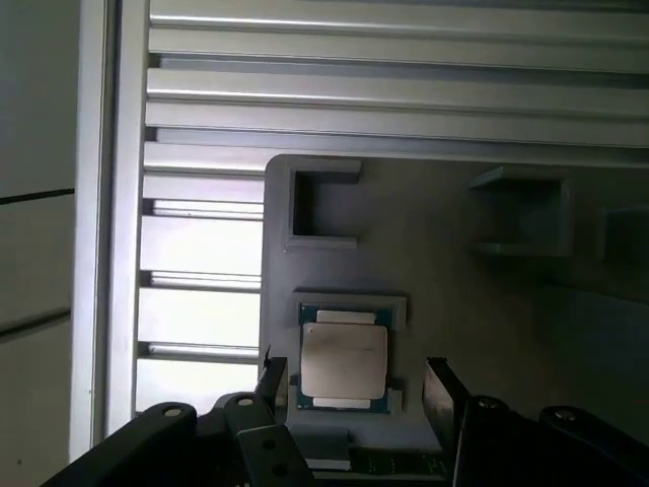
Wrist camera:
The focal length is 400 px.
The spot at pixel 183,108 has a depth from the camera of 216 millimeters.
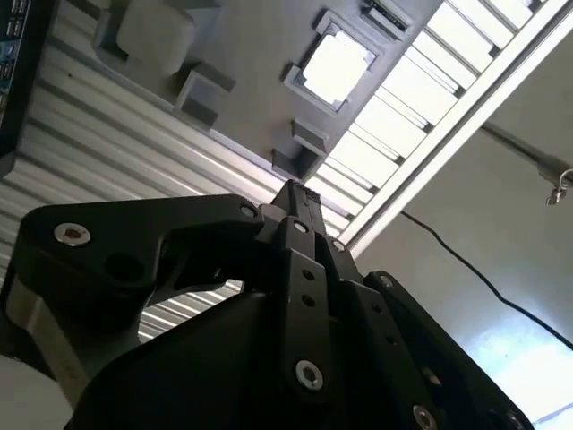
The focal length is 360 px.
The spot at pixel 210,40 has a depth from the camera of 288 millimeters.
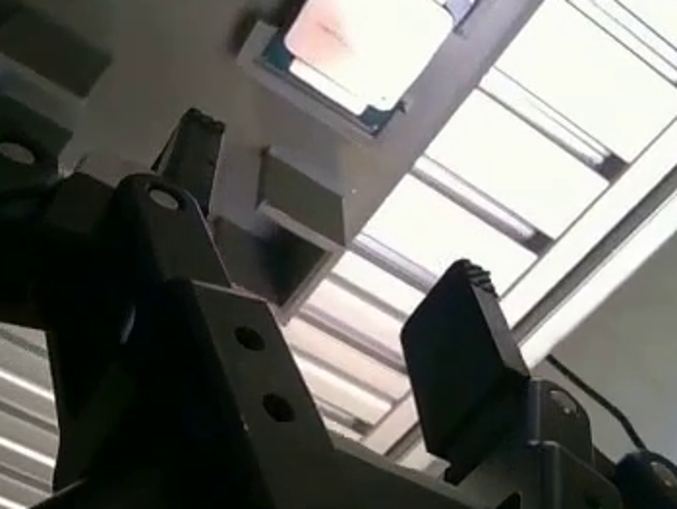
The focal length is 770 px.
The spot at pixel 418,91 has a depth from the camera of 260 millimeters.
